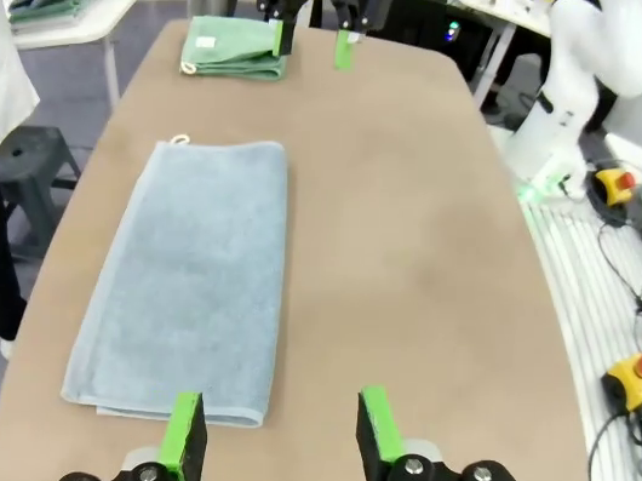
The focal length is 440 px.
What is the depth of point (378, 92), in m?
0.668
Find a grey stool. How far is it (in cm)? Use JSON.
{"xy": [33, 153], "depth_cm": 116.1}
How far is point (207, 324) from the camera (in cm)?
41.3
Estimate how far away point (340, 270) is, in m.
0.465
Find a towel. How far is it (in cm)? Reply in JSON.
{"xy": [181, 316], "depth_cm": 41.4}
